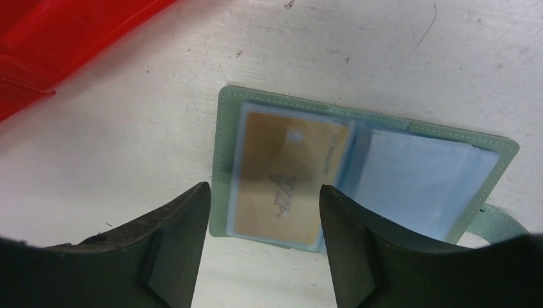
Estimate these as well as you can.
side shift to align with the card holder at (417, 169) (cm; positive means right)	8.6
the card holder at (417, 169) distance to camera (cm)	15.5
